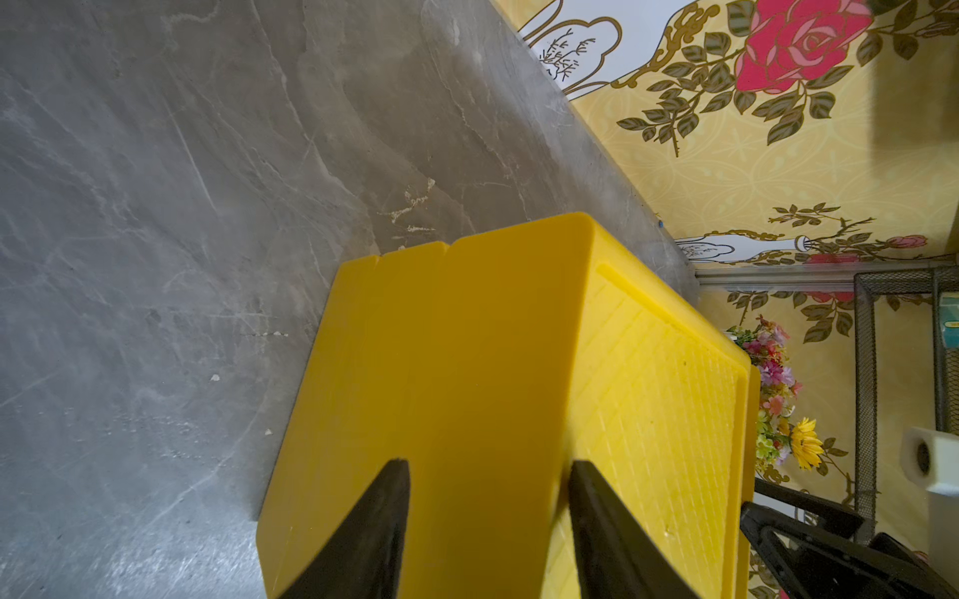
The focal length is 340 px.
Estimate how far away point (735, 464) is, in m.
0.19
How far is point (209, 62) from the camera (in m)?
0.21
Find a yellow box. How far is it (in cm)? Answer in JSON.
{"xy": [507, 352], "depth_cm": 10.0}
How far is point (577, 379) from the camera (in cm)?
8.5
